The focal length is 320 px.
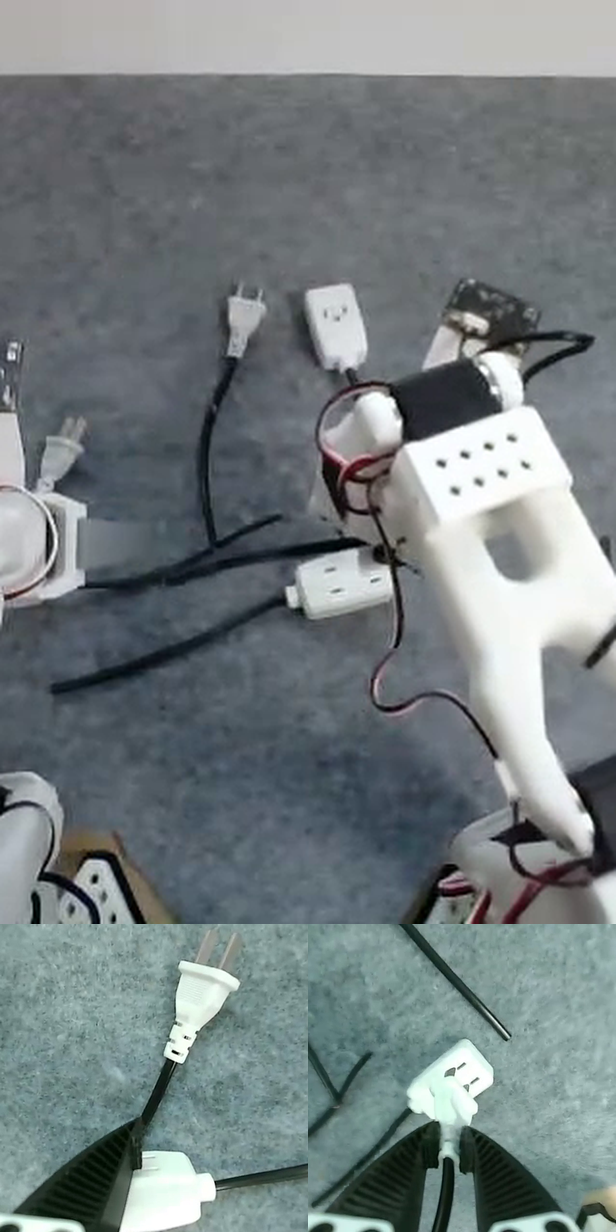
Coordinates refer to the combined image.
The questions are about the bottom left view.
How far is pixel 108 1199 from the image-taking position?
88 mm

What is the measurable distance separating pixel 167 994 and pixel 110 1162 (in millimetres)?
74

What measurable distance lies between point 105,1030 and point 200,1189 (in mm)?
76

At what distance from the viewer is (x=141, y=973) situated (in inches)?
5.45

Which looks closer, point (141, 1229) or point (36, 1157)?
point (141, 1229)

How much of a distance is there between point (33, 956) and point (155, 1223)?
0.120m

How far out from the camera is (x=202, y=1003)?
0.401 ft

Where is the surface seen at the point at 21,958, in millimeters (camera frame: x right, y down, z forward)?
(-58, -52, 142)

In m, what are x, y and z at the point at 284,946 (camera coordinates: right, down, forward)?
(0.054, -0.054, 0.133)

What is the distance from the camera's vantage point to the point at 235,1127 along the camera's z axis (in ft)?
0.452

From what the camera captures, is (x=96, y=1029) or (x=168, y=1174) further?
(x=96, y=1029)

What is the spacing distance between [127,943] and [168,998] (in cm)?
2.9

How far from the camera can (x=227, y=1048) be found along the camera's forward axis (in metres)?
0.136

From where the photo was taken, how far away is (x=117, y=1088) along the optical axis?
141 millimetres

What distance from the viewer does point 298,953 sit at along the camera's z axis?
0.132 meters

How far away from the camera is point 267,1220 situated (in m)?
0.138
